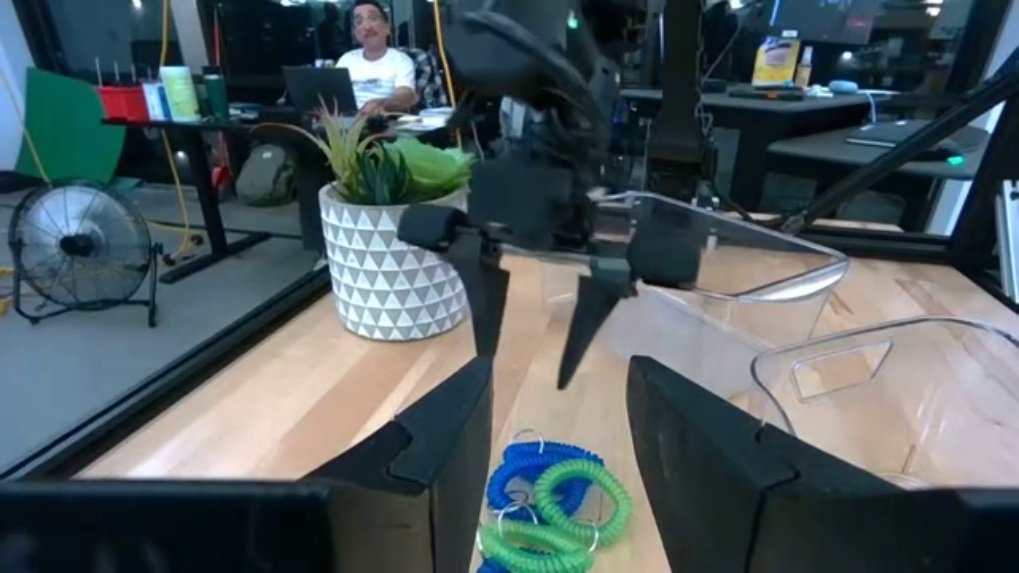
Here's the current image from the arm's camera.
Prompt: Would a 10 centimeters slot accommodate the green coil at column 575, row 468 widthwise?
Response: Yes.

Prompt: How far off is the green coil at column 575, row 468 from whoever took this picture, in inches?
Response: Approximately 11.7 inches.

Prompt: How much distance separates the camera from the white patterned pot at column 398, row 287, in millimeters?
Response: Approximately 441 millimeters.

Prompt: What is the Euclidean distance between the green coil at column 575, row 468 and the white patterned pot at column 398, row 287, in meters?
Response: Approximately 0.224 meters.

